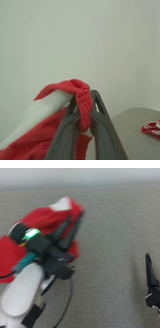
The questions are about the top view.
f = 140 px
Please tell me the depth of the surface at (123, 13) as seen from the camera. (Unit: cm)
72.1 centimeters
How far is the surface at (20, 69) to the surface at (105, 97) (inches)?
16.2 inches
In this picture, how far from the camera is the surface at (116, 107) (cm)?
74.3 centimeters
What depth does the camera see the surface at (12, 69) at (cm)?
43.2 centimeters
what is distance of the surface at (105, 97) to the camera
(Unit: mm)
689 millimeters
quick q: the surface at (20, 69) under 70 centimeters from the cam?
Yes
